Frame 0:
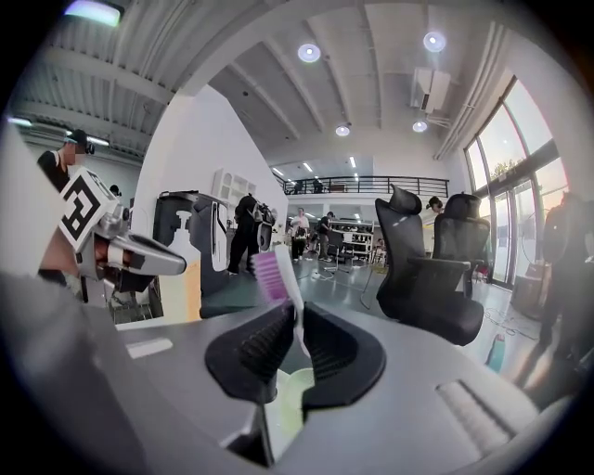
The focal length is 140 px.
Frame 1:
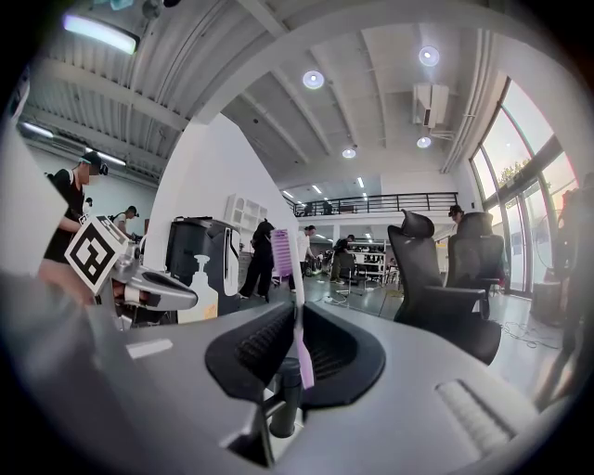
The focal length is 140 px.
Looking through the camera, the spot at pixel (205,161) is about 6.7 ft away.
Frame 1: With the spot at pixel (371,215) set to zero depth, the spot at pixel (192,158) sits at -11.6 ft.
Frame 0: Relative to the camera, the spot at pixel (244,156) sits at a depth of 9.3 ft.
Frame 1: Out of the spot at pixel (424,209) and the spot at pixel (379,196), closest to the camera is the spot at pixel (424,209).
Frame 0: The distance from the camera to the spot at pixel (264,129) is 16.7 ft.
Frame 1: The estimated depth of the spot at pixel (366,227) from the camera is 17.4 ft.
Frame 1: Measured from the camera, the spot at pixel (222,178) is 7.9 ft away.
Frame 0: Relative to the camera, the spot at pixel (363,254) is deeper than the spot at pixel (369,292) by 10.2 ft.
